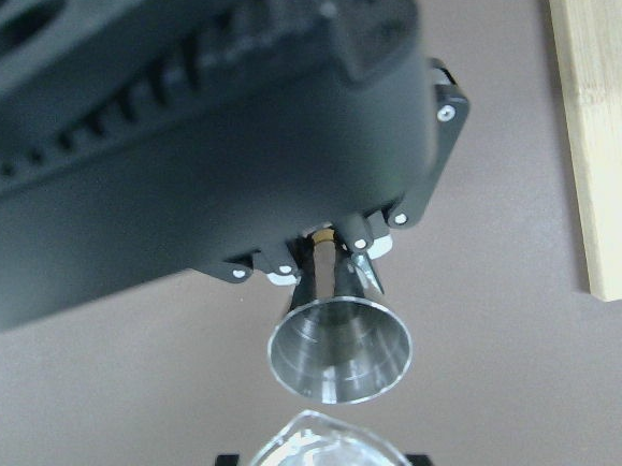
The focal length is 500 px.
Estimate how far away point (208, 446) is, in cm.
39.4
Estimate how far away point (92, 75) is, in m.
0.07
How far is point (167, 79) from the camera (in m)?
0.07
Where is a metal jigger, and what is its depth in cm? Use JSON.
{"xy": [338, 347], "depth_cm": 18.8}
